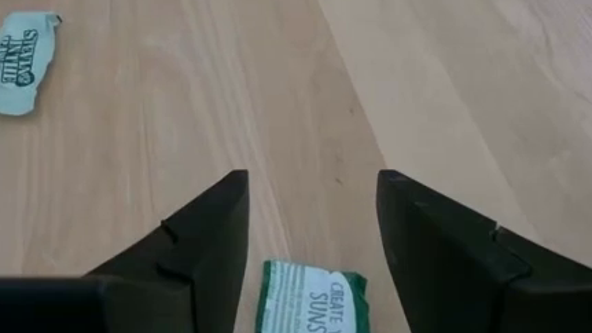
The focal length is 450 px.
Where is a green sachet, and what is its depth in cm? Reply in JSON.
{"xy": [311, 308], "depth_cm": 14.7}
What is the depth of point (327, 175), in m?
0.178
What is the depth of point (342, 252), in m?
0.161
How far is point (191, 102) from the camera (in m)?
0.195
